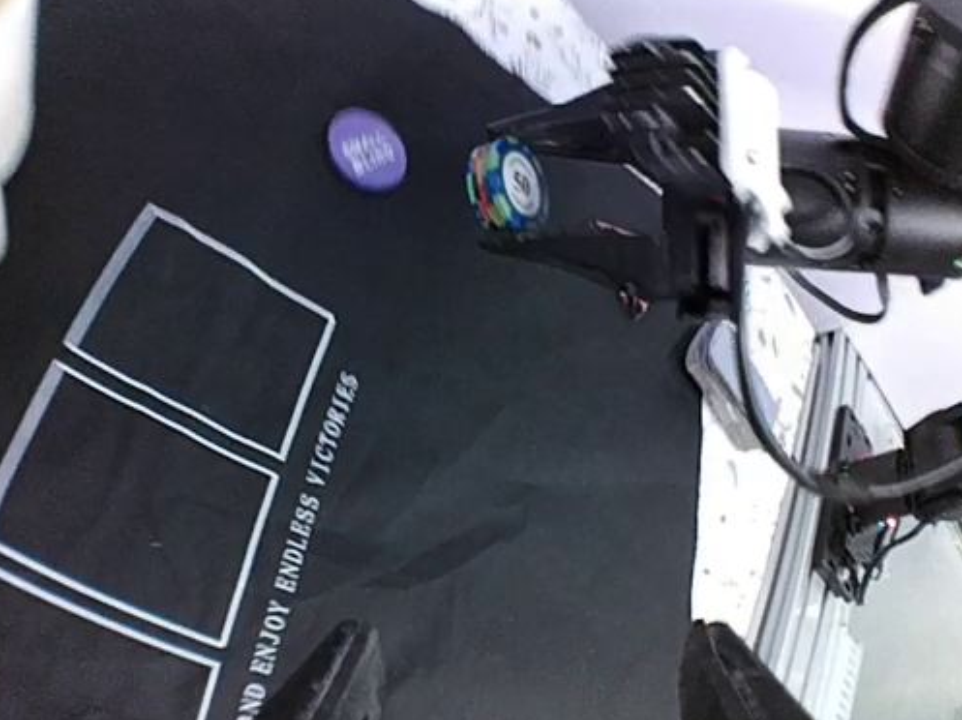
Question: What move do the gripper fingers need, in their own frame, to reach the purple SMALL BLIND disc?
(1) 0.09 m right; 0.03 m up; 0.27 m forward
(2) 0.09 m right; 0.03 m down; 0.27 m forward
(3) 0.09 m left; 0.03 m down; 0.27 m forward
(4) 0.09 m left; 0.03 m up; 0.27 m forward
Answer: 4

